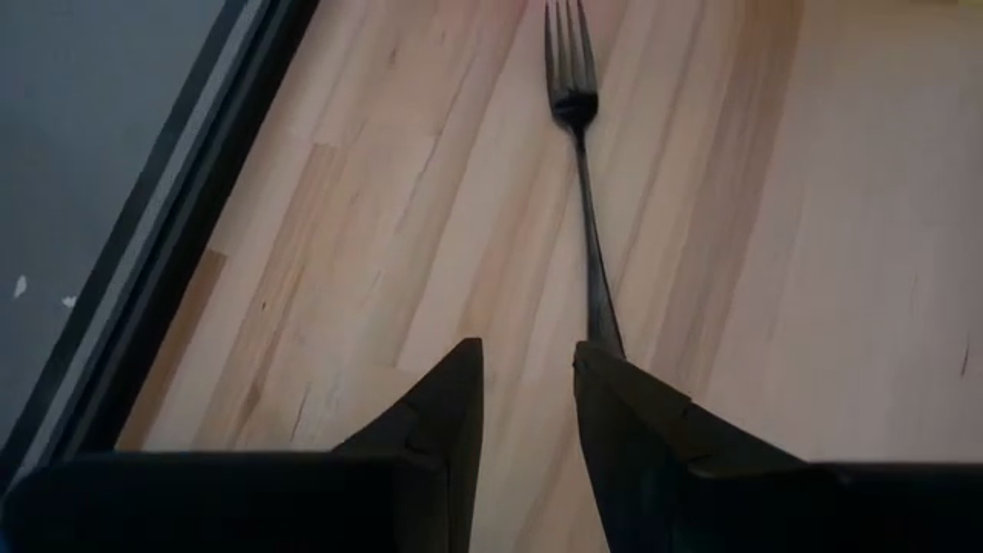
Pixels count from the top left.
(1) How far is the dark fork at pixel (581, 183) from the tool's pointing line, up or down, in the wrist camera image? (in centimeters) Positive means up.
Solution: +1.6
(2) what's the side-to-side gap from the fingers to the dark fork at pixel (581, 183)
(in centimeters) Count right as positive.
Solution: +3.3
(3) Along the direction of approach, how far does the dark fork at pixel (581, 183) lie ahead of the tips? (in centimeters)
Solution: 15.4
